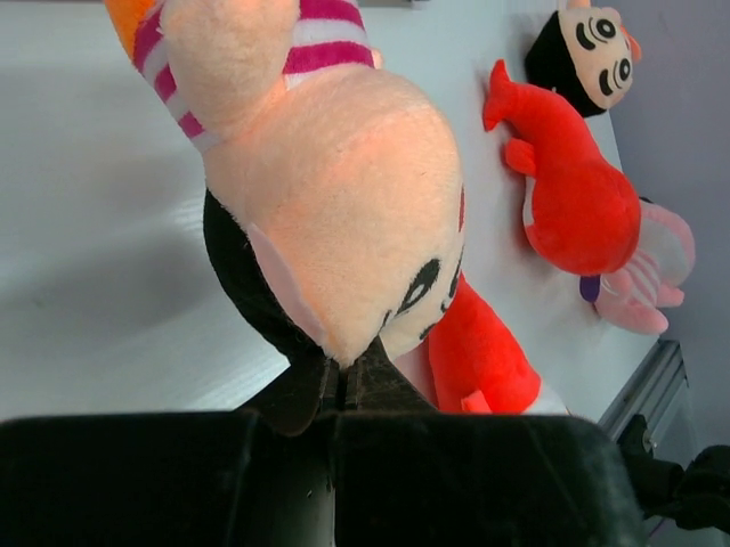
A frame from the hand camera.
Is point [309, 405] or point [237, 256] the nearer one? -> Point [309, 405]
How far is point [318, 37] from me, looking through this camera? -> 11.1 centimeters
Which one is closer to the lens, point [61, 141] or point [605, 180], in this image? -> Point [61, 141]
